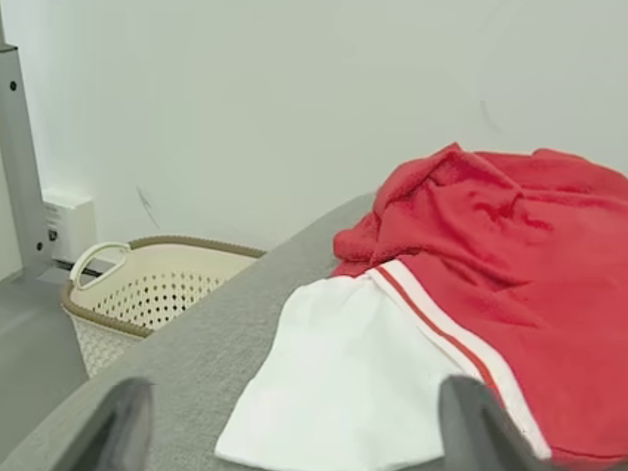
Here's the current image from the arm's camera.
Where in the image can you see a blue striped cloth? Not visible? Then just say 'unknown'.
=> unknown
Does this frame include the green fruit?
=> No.
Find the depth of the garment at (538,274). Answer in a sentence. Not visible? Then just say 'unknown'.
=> The depth is 34.1 cm.
